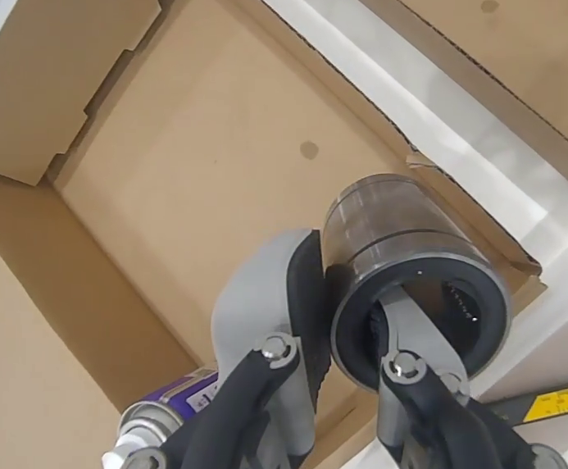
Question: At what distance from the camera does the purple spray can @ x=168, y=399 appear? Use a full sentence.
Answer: In camera coordinates, the purple spray can @ x=168, y=399 has a depth of 0.188 metres.

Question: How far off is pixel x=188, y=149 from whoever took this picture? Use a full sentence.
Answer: The distance between the lens and pixel x=188, y=149 is 0.288 metres.

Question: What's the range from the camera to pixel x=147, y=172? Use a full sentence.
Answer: From the look of it, pixel x=147, y=172 is 0.303 metres from the camera.

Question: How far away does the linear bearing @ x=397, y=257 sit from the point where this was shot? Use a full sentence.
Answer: In camera coordinates, the linear bearing @ x=397, y=257 has a depth of 0.106 metres.

